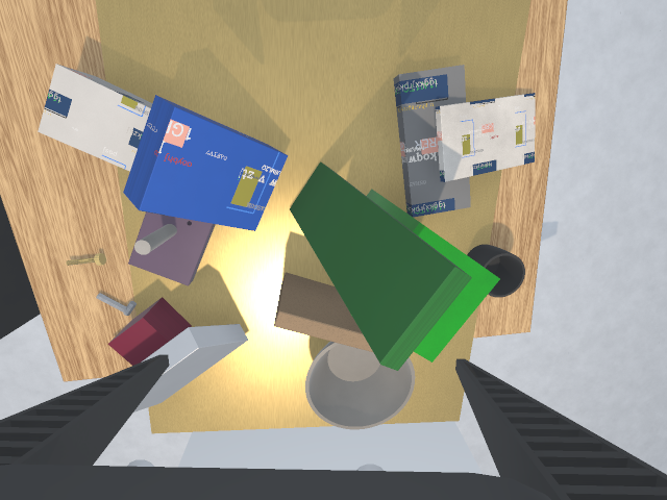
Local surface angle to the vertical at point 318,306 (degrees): 0°
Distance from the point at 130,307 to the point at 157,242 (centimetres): 11.8 cm
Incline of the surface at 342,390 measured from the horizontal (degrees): 61°
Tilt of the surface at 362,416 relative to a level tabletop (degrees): 69°
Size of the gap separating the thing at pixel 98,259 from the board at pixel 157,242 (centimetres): 2.8 cm
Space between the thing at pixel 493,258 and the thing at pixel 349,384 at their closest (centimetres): 10.3 cm
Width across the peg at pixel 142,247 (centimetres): 1.2 cm
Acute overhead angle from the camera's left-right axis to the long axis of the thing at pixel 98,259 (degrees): 6°
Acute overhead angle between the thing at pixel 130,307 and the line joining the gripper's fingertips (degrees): 37°
